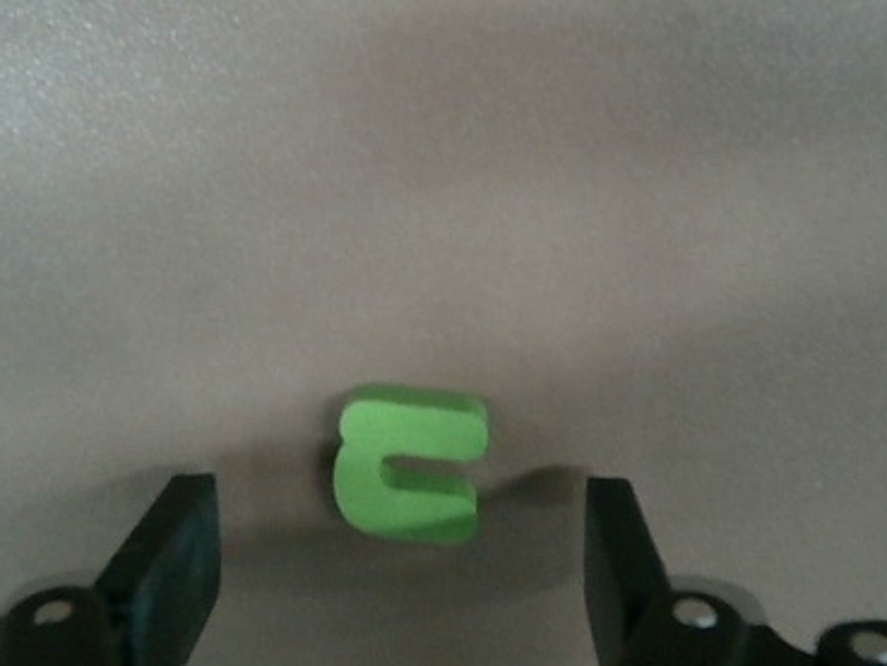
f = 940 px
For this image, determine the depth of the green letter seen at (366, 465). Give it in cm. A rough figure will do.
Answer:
15 centimetres
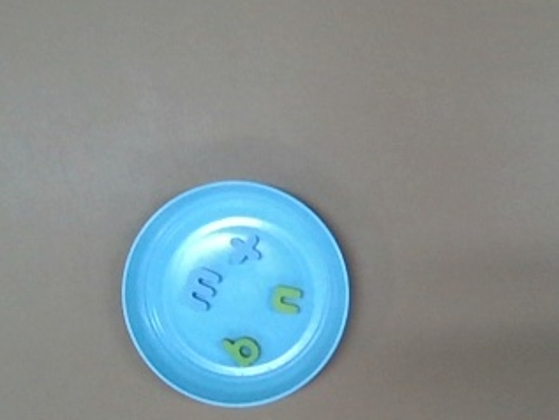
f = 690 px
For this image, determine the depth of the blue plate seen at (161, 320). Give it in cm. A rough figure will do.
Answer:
62 centimetres
